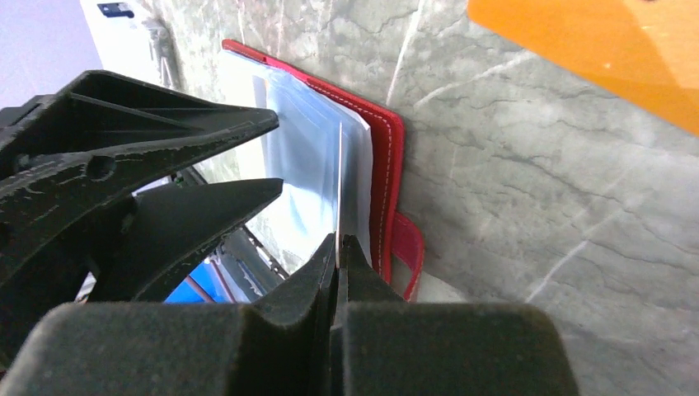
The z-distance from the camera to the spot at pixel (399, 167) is 13.2 centimeters.
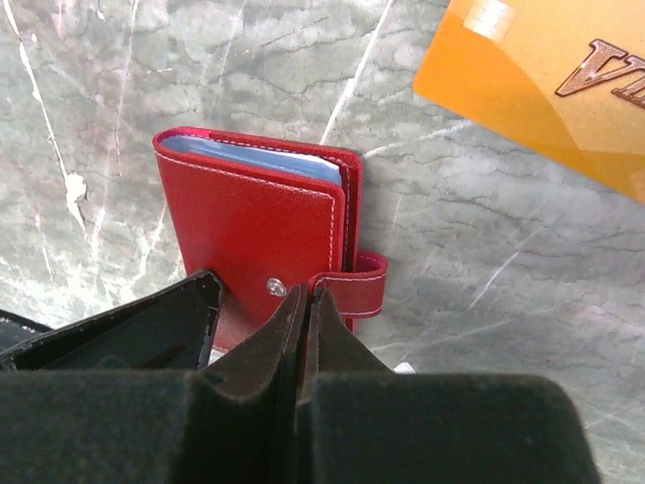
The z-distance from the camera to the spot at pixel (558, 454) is 2.9 centimeters.
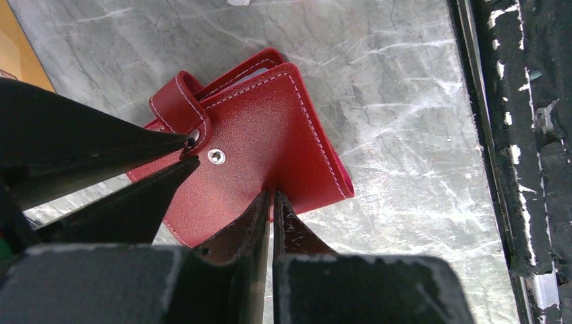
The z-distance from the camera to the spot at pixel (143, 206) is 8.7 centimeters.
